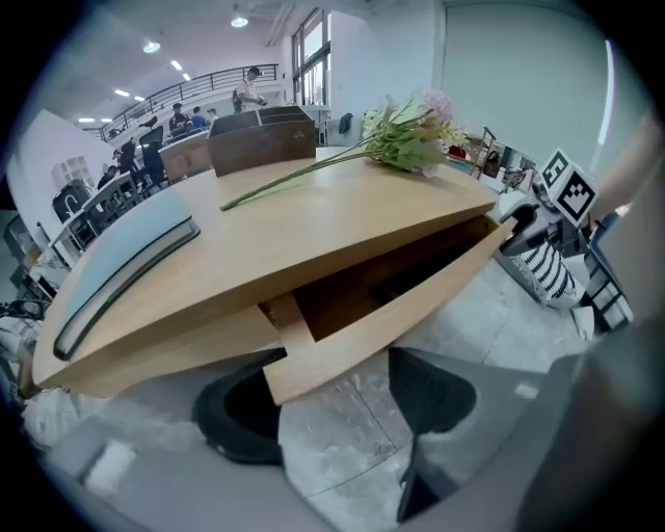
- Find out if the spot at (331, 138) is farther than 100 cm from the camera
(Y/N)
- Y
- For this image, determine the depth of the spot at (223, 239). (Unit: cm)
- approx. 7.6 cm
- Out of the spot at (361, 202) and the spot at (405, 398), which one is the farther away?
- the spot at (361, 202)
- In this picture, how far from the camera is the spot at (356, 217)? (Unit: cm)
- approx. 9.0 cm
